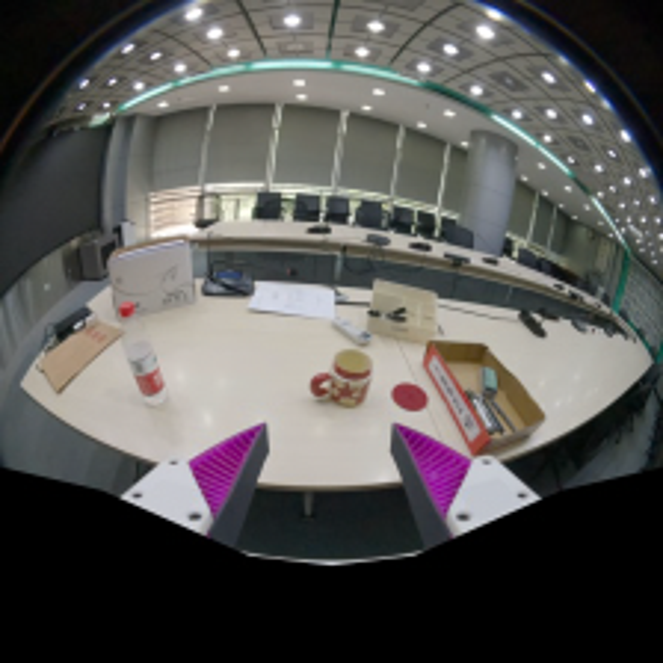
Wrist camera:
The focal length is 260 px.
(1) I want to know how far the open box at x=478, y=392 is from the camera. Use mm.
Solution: Roughly 604 mm from the viewpoint.
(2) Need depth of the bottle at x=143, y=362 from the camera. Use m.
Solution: I'd estimate 0.386 m.
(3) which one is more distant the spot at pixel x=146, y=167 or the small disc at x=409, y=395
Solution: Farther: the spot at pixel x=146, y=167
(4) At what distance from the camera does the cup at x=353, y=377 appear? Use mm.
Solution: About 492 mm.
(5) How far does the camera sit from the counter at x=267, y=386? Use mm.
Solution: Approximately 555 mm.
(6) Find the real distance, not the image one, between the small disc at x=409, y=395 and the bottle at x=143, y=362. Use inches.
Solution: Somewhere around 22.8 in.
